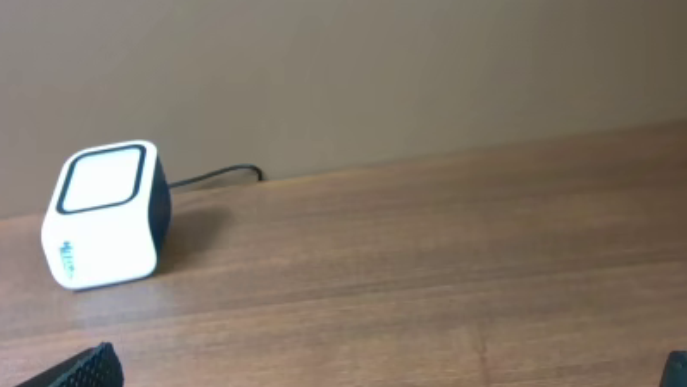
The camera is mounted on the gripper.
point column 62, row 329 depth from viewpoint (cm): 45.6
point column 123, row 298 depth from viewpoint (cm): 48.1
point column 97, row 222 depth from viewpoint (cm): 48.0
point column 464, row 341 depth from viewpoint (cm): 36.3
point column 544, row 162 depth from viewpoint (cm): 57.5
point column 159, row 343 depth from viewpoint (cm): 41.9
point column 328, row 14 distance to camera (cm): 56.5
